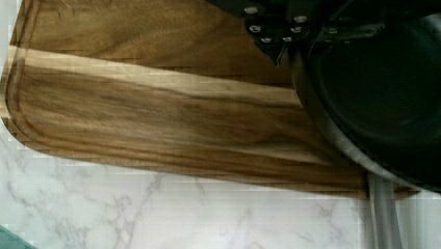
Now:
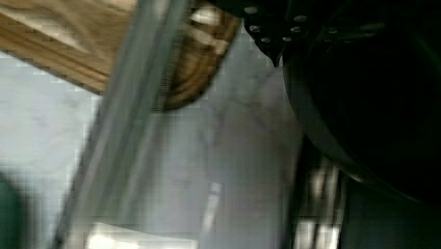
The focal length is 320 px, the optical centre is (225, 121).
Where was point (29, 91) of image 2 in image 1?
[288, 214]
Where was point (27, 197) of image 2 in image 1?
out of view
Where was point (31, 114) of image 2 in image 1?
[298, 235]
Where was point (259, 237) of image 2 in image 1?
out of view
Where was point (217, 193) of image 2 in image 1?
out of view
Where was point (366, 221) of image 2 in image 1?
out of view
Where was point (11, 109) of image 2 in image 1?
[280, 236]
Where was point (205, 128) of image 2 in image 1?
out of view
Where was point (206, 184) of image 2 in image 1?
out of view
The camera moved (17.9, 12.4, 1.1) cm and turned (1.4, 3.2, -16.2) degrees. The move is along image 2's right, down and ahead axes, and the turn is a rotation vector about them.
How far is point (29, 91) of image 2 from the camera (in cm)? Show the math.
Same point in image 1: (288, 214)
Lens distortion: small
Corrected for the turn = (288, 214) rotated by (-1.4, -3.2, 16.2) degrees = (241, 233)
Shift in x = 241 - 29 = 212 px
Pixels from centre = 241 - 225 = 16 px
Depth = (focal length * move right - pixels from centre * move ahead) / shift = (320 * 17.9 - 16 * 1.1) / 212 = (5728 - 17.6) / 212 = 5710.4 / 212 = 26.9 cm
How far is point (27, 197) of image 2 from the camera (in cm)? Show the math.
Same point in image 1: out of view, so can't triangulate
Depth ≈ 25.7 cm
